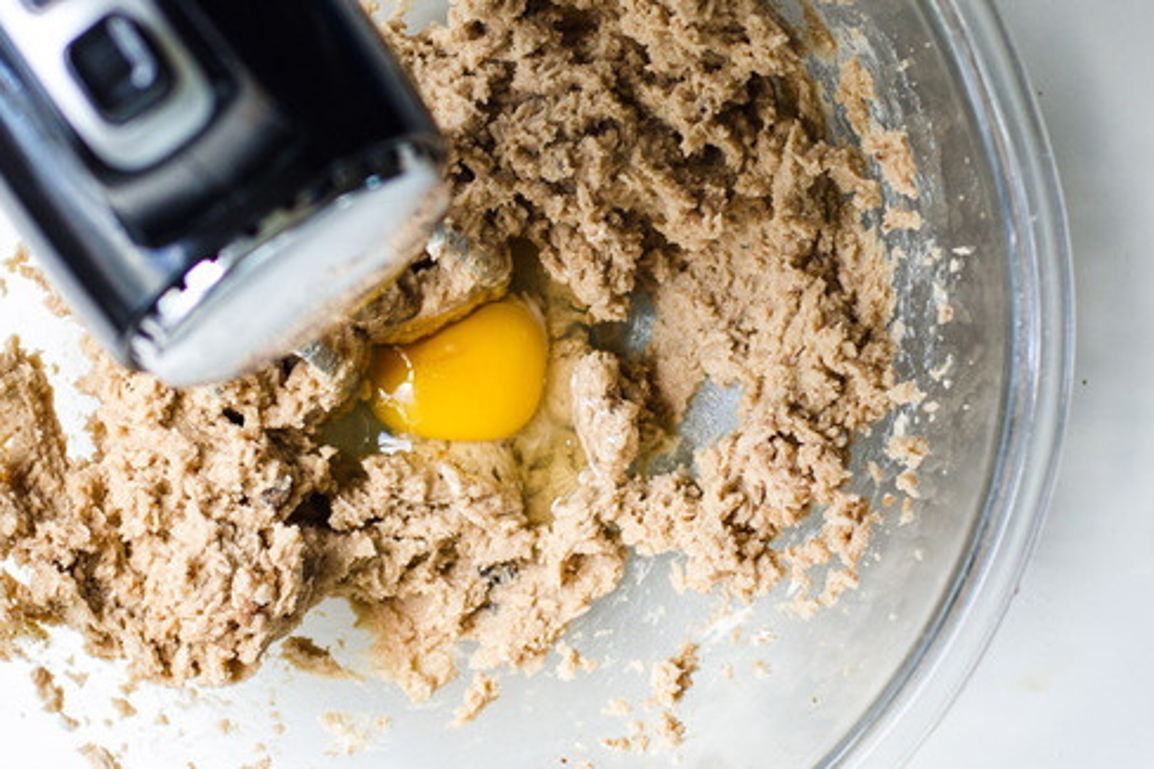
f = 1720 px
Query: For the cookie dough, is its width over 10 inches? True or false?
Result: False.
